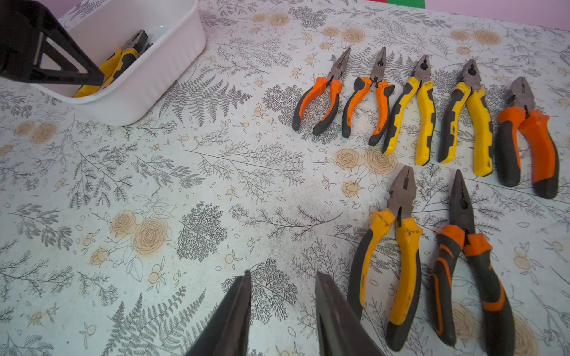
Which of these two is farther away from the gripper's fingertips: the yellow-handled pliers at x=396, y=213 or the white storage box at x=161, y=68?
The white storage box.
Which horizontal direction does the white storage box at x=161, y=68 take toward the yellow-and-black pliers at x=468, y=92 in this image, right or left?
Right.
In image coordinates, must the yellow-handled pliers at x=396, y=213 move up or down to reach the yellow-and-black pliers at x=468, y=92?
Up.
